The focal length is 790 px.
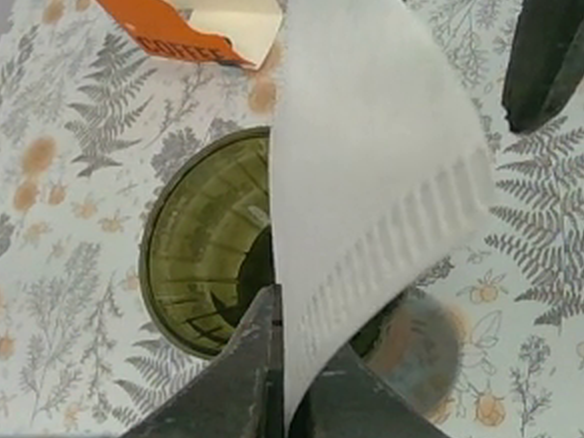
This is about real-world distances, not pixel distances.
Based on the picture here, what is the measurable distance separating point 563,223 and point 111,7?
40.0 cm

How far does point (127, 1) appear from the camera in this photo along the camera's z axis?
0.62 m

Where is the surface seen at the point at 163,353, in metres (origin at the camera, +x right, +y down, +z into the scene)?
(-0.096, 0.099, 0.586)

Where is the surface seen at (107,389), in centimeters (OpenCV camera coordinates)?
(-14.0, 12.9, 59.6)

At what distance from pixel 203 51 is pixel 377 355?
1.184ft

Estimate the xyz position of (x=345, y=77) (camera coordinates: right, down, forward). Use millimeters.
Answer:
(6, -17, 94)

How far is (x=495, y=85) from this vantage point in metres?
0.55

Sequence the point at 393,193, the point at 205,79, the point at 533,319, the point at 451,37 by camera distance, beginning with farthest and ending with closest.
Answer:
1. the point at 205,79
2. the point at 451,37
3. the point at 533,319
4. the point at 393,193

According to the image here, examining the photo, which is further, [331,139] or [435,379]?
[435,379]

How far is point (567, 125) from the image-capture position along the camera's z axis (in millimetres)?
512

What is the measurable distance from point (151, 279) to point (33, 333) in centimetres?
34.3

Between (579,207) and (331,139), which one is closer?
(331,139)

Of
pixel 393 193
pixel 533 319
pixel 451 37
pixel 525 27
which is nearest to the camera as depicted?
pixel 393 193

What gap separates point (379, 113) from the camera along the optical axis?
3.41 inches

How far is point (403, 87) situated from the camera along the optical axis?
8.3cm

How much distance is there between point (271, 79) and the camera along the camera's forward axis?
2.112 feet

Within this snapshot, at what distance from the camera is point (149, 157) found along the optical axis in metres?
0.67

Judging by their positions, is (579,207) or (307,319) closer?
(307,319)

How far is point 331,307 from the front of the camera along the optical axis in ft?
0.31

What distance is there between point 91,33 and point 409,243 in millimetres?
749

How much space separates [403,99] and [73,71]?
2.389 feet

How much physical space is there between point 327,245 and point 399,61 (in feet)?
0.08

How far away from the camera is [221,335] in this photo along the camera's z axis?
345 millimetres
